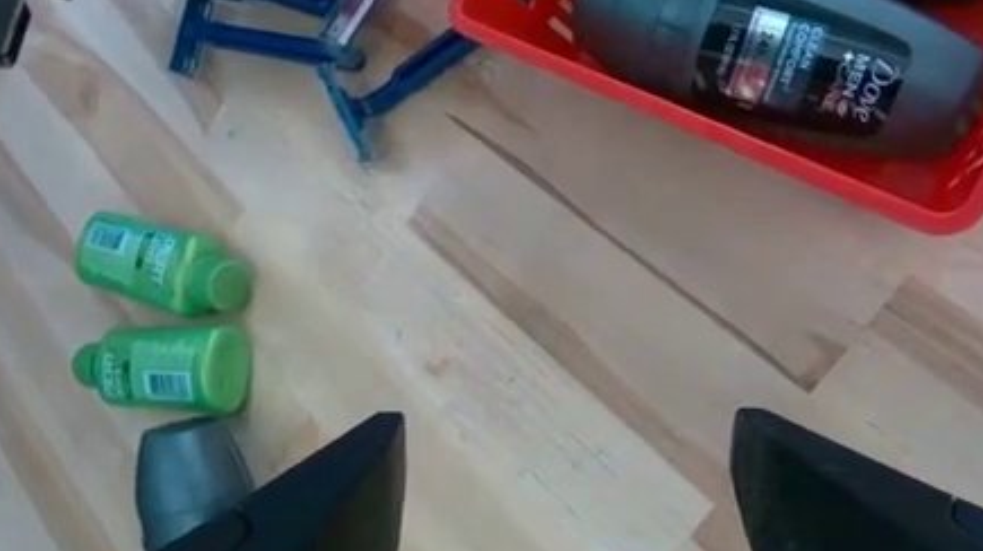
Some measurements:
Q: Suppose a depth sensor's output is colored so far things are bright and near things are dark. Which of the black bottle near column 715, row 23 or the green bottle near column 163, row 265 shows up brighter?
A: The green bottle.
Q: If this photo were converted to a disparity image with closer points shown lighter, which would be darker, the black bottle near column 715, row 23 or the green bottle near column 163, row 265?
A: The green bottle.
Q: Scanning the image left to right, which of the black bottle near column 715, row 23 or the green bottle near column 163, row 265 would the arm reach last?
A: The black bottle.
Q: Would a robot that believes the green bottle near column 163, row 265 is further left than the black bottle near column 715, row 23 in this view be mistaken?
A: No.
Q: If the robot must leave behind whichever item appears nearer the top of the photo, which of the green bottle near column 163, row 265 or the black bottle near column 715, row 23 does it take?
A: The green bottle.
